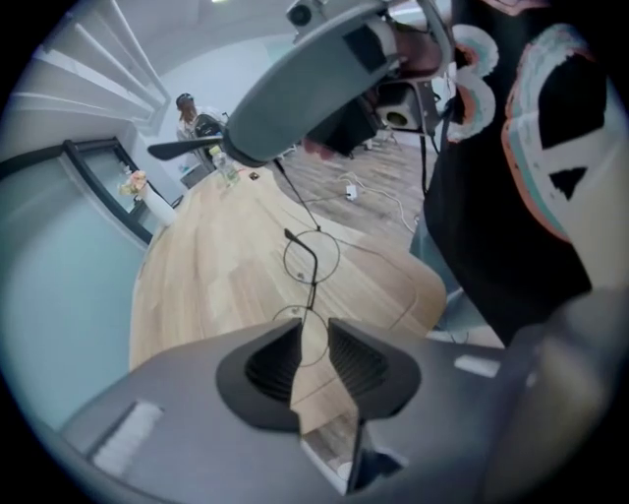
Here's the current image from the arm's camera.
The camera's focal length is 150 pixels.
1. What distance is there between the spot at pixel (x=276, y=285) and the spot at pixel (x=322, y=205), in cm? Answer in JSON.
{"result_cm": 138.6}
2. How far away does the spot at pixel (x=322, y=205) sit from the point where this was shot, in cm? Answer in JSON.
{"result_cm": 152.3}
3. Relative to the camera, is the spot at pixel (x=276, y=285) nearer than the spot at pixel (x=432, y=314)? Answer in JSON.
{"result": false}
